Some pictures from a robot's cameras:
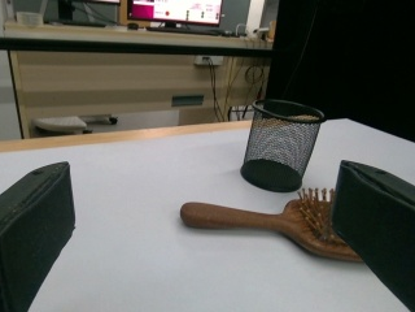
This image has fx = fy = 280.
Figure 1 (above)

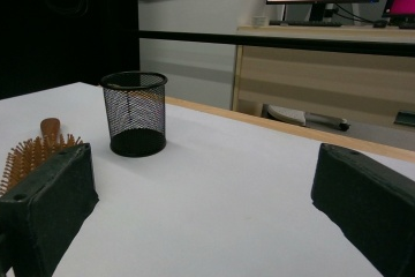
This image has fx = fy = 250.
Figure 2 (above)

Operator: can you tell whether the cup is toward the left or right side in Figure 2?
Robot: left
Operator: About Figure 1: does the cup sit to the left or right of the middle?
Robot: right
